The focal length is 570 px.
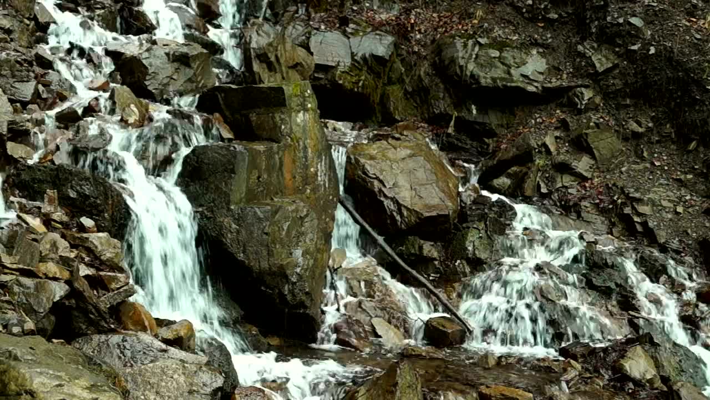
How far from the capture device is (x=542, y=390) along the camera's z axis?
663 cm

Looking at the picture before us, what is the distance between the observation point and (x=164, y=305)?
698cm

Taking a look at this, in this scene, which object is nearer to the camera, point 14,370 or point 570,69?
point 14,370

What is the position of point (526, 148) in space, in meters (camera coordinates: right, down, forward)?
(3.66, -1.09, 12.20)

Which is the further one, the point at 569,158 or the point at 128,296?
the point at 569,158

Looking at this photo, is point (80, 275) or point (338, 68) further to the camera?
point (338, 68)

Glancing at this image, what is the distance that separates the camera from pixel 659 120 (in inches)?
514

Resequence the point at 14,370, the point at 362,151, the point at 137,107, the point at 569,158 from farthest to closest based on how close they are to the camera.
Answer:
the point at 569,158 → the point at 362,151 → the point at 137,107 → the point at 14,370

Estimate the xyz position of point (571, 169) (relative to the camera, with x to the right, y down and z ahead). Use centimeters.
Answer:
(473, -66, 1252)

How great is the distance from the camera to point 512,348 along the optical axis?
8469 mm

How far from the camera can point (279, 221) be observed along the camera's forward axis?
7.50 meters

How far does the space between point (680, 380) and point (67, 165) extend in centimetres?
795

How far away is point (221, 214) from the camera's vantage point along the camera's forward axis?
7.40m

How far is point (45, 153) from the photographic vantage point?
7355 mm

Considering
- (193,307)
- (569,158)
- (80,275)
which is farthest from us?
(569,158)

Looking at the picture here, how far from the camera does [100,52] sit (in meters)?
10.5

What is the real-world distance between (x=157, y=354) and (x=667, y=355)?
6.54 metres

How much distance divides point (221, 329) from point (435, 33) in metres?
10.3

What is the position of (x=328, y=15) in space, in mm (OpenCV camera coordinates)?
(-678, -4730, 14711)

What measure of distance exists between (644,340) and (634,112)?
7.02 m

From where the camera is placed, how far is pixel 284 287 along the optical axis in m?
7.45

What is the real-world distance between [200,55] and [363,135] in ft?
12.4

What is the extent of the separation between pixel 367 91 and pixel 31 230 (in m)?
9.07
